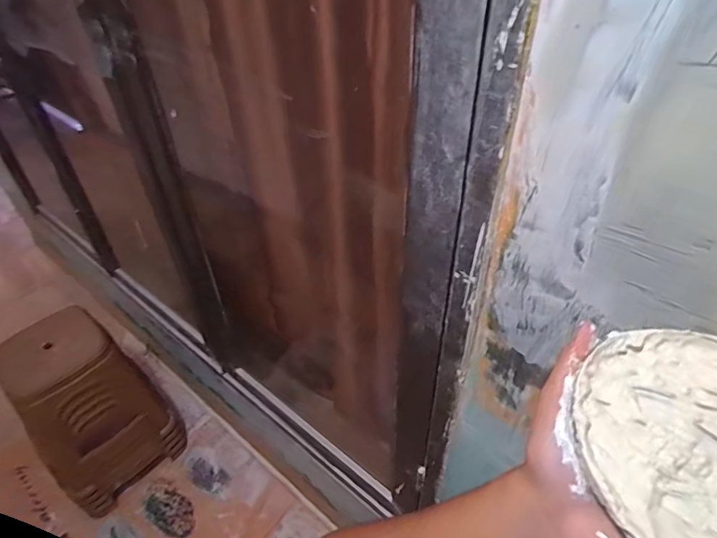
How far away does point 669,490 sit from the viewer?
0.274 metres

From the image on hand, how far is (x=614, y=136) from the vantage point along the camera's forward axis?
0.348 meters

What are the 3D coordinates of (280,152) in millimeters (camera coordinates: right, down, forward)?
(-225, -336, 1283)

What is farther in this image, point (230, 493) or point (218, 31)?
point (230, 493)

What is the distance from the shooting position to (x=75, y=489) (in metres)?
1.363

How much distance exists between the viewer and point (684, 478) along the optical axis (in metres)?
0.277

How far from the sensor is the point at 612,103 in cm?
33.5

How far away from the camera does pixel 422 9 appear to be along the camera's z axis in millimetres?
394

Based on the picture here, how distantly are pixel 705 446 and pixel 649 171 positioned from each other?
19.3 centimetres

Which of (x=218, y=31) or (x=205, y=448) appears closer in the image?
(x=218, y=31)

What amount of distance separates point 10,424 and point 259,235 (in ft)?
3.590

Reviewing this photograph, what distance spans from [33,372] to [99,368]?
15.9cm

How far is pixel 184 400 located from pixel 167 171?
1.070 metres

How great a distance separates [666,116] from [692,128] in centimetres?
1.8

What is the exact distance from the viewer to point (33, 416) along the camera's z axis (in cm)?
116.0

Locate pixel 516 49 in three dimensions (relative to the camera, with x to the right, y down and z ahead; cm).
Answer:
(12.7, -17.6, 35.9)

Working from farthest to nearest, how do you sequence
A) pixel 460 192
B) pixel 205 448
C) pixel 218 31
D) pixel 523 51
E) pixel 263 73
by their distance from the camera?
pixel 205 448
pixel 263 73
pixel 218 31
pixel 460 192
pixel 523 51

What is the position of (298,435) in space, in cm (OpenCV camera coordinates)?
(-18.3, 50.4, 141.7)

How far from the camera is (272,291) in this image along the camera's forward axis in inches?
64.62

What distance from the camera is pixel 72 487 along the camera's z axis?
1355 millimetres

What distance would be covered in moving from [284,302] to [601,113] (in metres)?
1.427

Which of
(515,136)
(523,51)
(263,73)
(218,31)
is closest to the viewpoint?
(523,51)

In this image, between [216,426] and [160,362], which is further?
[160,362]
